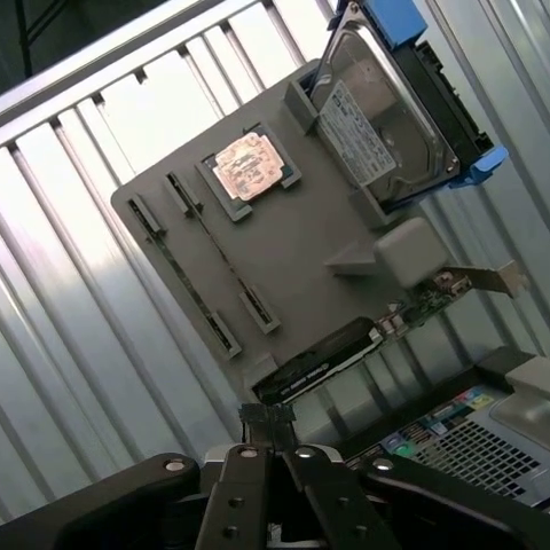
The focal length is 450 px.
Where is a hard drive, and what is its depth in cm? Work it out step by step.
Position in the image: (377, 128)
Opposite edges: (327, 49), (420, 194)
Apparent size = √((420 - 327)² + (194 - 49)²) = 172 px
True size ≈ 10.1 cm
Depth = focal length · true size / apparent size = 450 · 10.1 / 172 = 26.4 cm
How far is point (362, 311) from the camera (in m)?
0.36
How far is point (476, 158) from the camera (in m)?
0.22
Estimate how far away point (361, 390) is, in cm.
37.5
